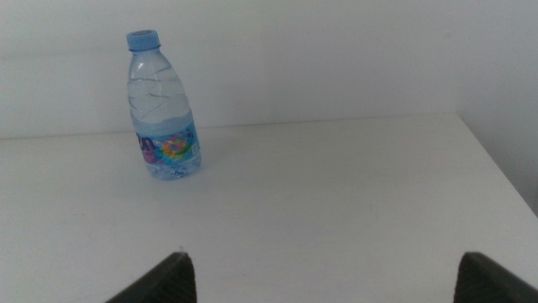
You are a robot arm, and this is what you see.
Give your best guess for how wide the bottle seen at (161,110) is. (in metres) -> 0.064 m.
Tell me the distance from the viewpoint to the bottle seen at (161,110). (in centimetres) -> 47.6 cm.
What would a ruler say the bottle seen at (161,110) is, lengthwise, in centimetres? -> 16.8 cm.
